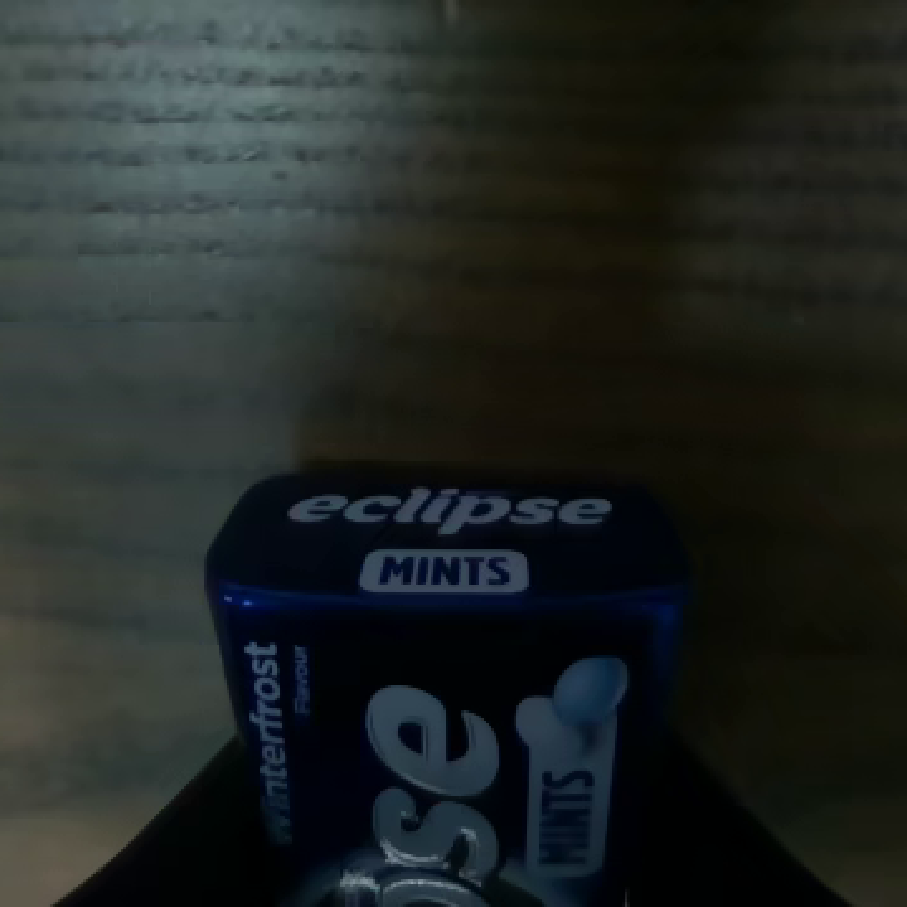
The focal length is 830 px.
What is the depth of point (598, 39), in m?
0.068
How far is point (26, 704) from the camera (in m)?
0.098
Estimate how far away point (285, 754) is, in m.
0.066
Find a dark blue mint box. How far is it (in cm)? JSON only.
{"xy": [449, 613], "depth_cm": 6.1}
